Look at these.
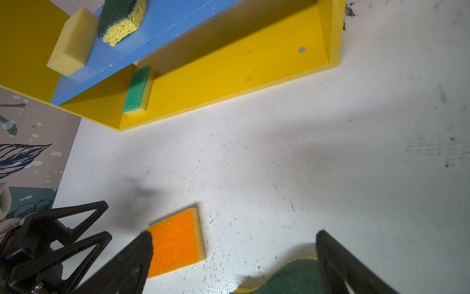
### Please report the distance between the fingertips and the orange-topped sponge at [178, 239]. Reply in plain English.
Right now, the orange-topped sponge at [178, 239] is 19.4 cm from the gripper tips.

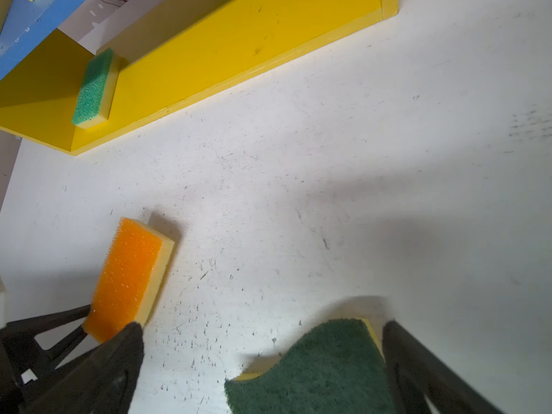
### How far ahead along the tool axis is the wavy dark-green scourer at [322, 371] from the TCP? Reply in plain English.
Along the tool axis, the wavy dark-green scourer at [322, 371] sits beyond the tool tip by 2.4 cm.

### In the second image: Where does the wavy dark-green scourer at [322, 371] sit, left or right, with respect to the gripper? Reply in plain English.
Compared with the jaws, the wavy dark-green scourer at [322, 371] is off to the right.

